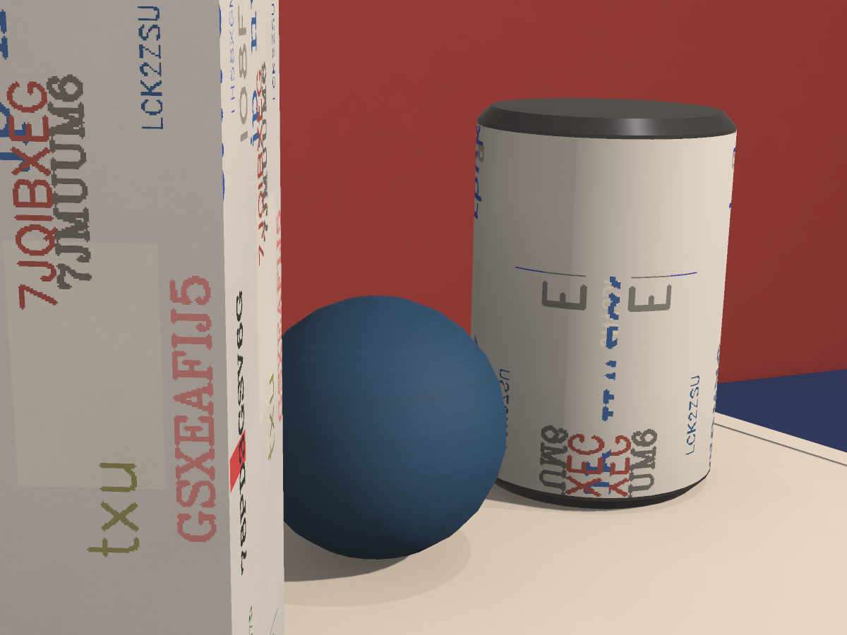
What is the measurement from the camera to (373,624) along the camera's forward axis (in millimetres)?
296

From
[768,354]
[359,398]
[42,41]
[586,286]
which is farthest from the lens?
[768,354]

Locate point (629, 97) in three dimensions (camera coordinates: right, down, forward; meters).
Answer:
(0.495, -0.531, 3.096)

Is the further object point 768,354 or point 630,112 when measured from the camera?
point 768,354

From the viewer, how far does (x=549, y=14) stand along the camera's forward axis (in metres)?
2.97

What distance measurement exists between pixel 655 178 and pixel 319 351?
10.2 cm

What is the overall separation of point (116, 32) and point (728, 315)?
3275 millimetres

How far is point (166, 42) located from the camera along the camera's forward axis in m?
0.19

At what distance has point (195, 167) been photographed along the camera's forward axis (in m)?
0.20

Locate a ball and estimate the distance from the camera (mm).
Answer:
(386, 427), 296 mm

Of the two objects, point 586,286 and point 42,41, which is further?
point 586,286

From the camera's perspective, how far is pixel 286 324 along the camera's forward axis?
2.90m

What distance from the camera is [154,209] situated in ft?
0.66

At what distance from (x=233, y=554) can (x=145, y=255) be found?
0.05 m

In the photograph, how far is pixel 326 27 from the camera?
9.111 feet

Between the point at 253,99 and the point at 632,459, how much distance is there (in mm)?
176

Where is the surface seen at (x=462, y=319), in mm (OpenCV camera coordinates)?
(93, 4, 3068)

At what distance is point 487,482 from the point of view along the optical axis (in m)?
0.32
